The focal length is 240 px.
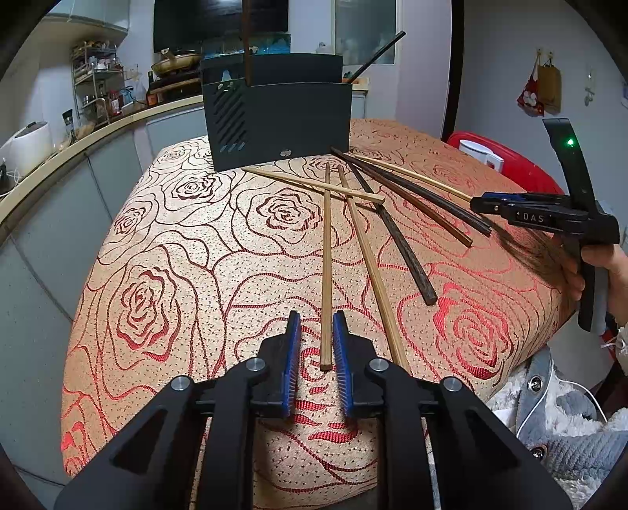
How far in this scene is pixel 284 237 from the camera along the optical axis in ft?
0.624

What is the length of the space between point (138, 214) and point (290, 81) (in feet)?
0.912

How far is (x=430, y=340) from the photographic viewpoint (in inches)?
4.76

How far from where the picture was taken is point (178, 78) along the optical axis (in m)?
0.817

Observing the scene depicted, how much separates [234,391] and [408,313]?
4.34 inches

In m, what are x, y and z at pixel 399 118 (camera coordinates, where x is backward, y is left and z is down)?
(-0.907, -0.389, -0.640)

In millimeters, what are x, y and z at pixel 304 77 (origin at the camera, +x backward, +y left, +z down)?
(-287, 13, -275)

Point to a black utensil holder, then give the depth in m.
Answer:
(279,117), 0.283 m

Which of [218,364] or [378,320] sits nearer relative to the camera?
[218,364]

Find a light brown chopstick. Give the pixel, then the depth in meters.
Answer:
(326, 266), 0.164 meters

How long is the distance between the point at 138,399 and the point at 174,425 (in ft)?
0.261

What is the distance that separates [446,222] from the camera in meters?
0.204

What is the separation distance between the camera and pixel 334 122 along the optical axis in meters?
0.316

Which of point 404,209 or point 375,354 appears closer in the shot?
point 375,354

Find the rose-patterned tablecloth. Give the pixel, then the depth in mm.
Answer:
[165,243], 186 mm

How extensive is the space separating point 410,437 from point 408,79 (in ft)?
3.867

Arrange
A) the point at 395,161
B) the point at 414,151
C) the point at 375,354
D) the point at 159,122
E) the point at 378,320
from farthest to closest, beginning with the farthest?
the point at 159,122 > the point at 414,151 > the point at 395,161 > the point at 378,320 > the point at 375,354

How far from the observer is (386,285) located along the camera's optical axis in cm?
15.4

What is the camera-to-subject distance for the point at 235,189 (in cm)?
25.7

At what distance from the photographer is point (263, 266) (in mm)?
166
